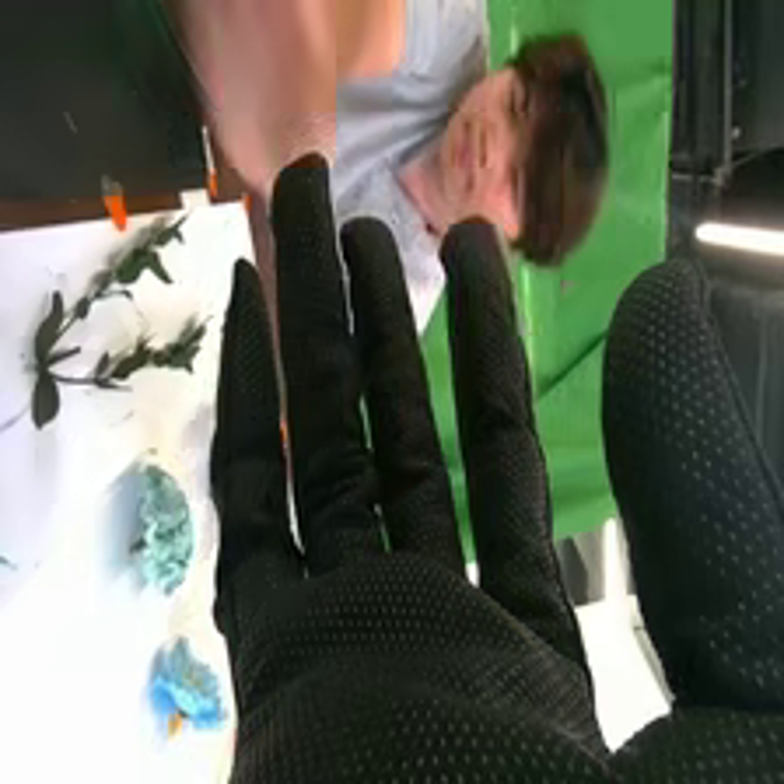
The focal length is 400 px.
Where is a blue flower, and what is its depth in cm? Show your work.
Position in the image: (166, 551)
Edge pixels: (141, 530), (190, 530)
Apparent size = 190 − 141 = 49 px
Physical size ≈ 2.8 cm
Distance from the camera = focal length × physical size ÷ apparent size = 400 × 2.8 ÷ 49 = 22.9 cm
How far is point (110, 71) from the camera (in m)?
0.246
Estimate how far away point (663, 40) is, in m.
1.473
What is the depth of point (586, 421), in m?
1.747
